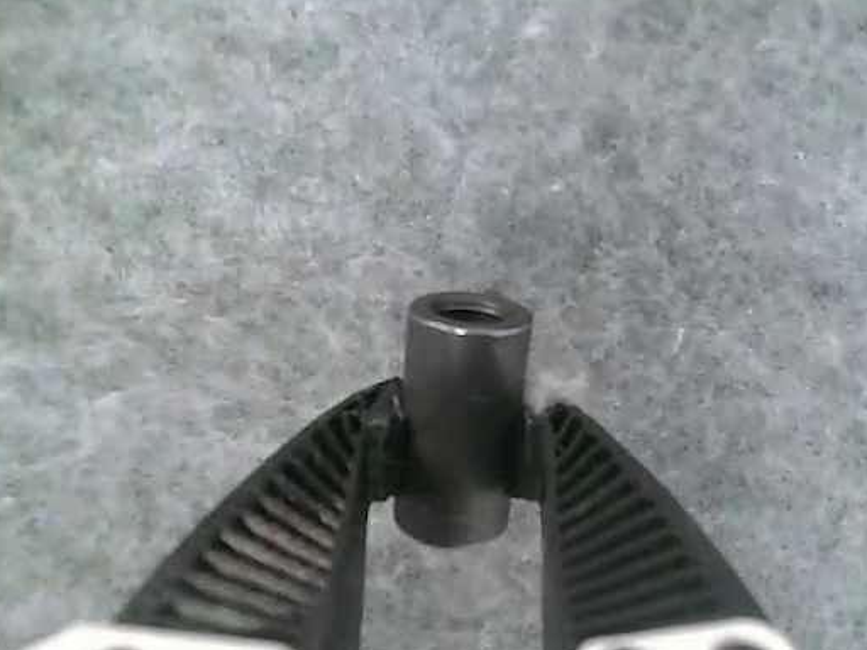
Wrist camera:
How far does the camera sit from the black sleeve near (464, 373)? 11.5 cm
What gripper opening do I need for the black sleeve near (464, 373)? 1.9 cm
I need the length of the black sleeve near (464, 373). 4.2 cm
